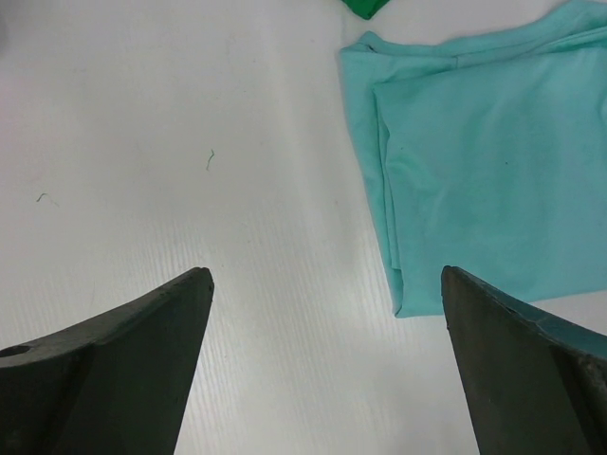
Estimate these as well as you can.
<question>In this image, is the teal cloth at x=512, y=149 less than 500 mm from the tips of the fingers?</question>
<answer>Yes.</answer>
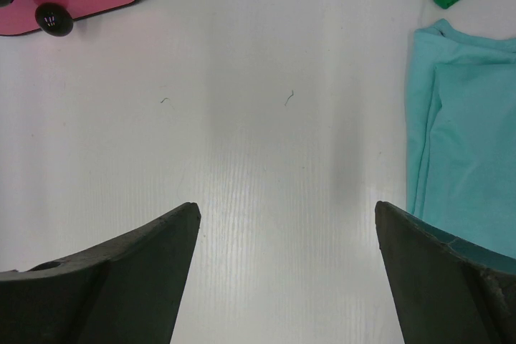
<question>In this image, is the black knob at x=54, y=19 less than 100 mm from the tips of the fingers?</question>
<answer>No.</answer>
